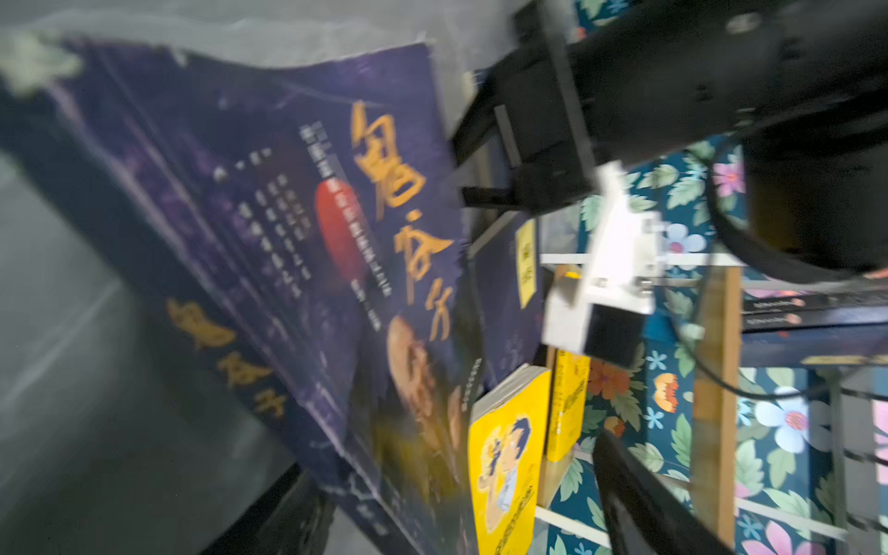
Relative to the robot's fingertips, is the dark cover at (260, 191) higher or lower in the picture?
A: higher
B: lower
A
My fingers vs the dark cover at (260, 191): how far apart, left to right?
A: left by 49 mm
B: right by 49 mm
A
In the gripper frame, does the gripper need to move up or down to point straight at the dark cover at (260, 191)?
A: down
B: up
B
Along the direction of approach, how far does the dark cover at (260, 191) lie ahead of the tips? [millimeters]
15 mm
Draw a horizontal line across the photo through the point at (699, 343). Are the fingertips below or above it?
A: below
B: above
A
